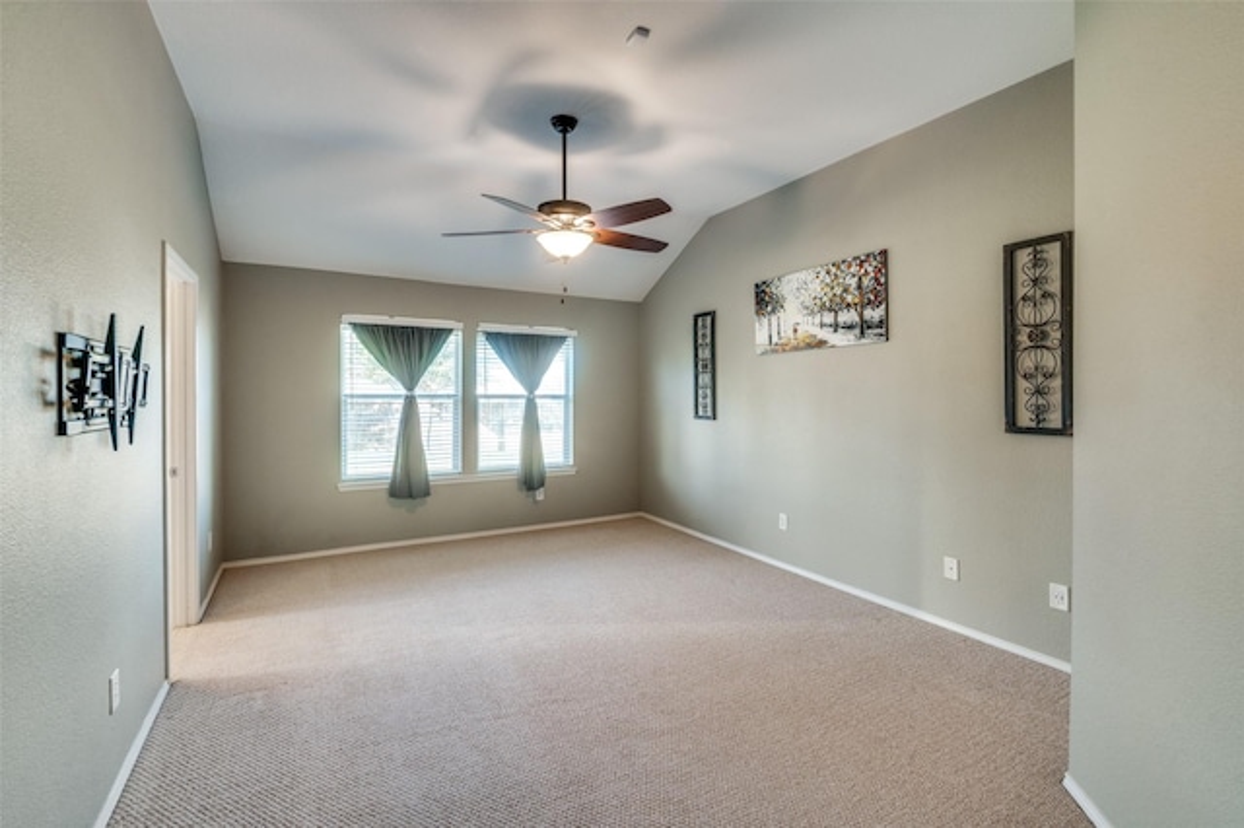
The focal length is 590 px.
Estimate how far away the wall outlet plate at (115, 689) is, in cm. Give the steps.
Edge pixels: (114, 669), (114, 714)
Real size ≈ 15.9 cm
Apparent size = 714 - 669 = 45 px
Distance = focal length × real size / apparent size = 590 × 15.9 / 45 = 208.5 cm
